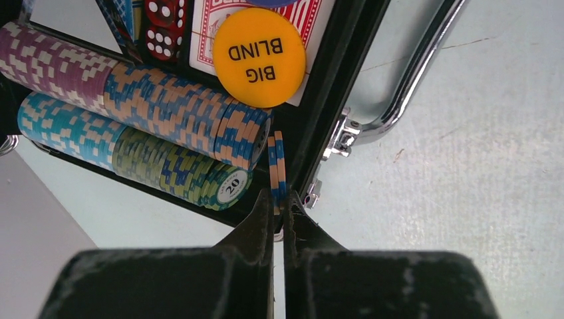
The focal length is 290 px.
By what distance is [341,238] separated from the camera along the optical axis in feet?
0.780

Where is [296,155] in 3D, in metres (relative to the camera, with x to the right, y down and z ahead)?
(0.007, -0.003, 0.160)

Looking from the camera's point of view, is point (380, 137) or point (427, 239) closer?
point (380, 137)

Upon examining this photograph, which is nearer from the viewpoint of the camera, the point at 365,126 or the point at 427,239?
the point at 365,126

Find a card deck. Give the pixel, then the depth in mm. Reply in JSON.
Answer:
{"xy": [313, 20], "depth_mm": 129}

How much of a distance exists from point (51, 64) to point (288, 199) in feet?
0.493

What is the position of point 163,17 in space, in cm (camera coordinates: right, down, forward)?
(-6.1, -7.3, 14.5)

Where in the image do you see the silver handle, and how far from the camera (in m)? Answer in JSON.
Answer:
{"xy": [406, 86], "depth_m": 0.154}

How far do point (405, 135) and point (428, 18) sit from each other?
0.066 metres

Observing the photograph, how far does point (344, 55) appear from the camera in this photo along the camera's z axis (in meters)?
0.123

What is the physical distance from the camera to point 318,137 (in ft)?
0.492

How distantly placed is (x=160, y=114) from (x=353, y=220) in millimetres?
157

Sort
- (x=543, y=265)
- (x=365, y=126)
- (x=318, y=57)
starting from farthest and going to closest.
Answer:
(x=543, y=265) > (x=365, y=126) > (x=318, y=57)

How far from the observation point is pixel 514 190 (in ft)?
0.586

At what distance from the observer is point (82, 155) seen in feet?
0.614

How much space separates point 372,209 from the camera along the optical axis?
214 millimetres

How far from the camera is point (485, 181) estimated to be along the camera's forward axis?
0.592ft

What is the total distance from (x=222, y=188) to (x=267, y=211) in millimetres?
85

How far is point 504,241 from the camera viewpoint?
0.201 metres
